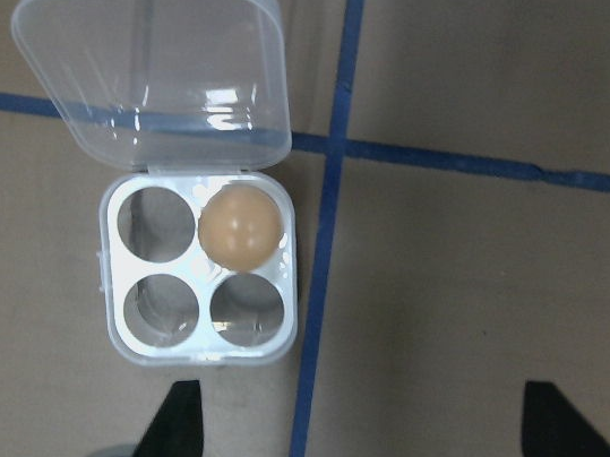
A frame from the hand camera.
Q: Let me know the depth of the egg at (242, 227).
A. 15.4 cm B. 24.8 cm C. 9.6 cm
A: B
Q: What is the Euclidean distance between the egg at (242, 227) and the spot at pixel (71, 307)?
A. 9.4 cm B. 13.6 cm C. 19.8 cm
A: B
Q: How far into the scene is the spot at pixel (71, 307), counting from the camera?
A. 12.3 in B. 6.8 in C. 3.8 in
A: A
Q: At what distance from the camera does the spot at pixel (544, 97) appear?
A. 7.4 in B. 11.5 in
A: B
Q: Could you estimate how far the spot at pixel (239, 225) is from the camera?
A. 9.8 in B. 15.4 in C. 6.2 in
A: A
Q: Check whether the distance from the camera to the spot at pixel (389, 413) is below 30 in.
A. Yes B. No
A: A
